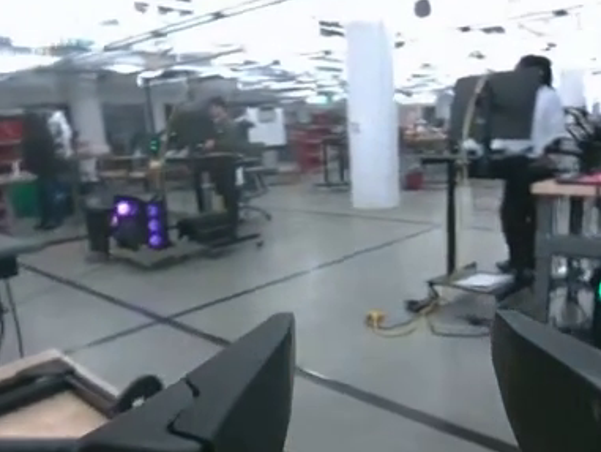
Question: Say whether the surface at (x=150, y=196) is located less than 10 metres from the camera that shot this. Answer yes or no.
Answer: Yes.

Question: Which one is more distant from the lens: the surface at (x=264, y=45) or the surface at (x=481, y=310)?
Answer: The surface at (x=264, y=45).

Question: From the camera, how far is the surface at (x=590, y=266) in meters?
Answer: 2.66 metres.

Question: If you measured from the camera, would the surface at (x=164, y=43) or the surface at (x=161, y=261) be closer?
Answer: The surface at (x=161, y=261).

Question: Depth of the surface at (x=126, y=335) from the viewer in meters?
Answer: 3.30 metres.

